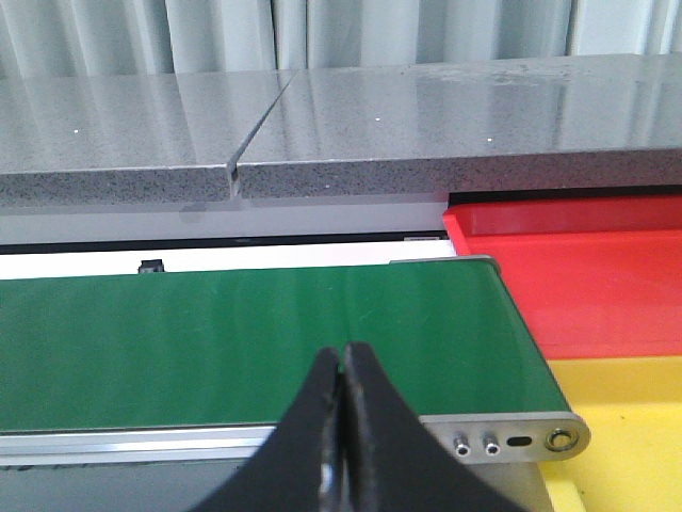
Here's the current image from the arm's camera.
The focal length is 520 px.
- Which is closer to the gripper's fingertips, the yellow tray at column 629, row 399 or the red tray at column 590, row 266?
- The yellow tray — that one's closer.
